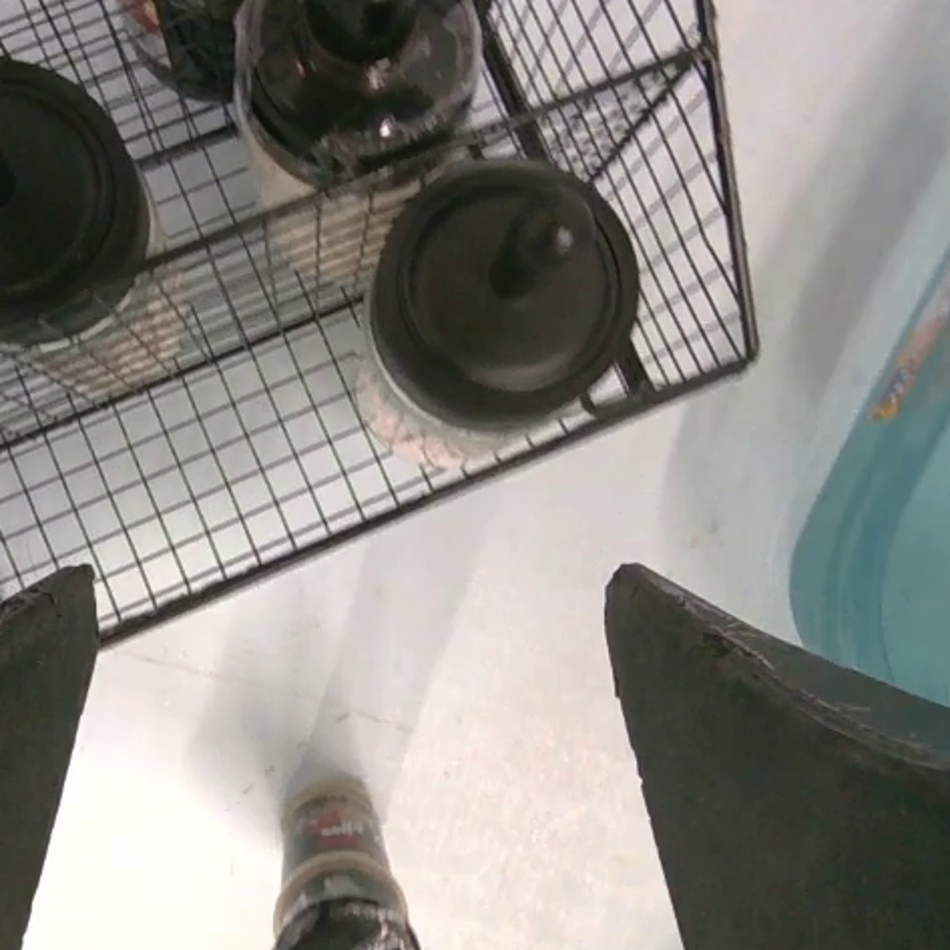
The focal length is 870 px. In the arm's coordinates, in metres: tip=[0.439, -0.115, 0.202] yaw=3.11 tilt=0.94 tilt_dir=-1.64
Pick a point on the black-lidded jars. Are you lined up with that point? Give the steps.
Black-lidded jars: at (505, 292)
Spot straight below the gripper: (327, 566)
Offset right in the picture ~ 0.036 m
Offset up in the picture ~ 0.064 m
Picture right, in the arm's axes = (cos(yaw), sin(yaw)) = (cos(3.11), sin(3.11)) = (-1.000, 0.032)
Picture up, in the arm's axes = (-sin(yaw), cos(yaw)) = (-0.032, -1.000)
Move = offset right * picture right + offset up * picture up = 0.036 * (-1.000, 0.032) + 0.064 * (-0.032, -1.000) = (-0.038, -0.063) m
Goal = tip + move = (0.439, -0.115) + (-0.038, -0.063) = (0.401, -0.178) m
Length of the move = sqrt((-0.038)**2 + (-0.063)**2) = 0.074 m
Lined up (within 0.02 m)? 0.074 >= 0.02, so no
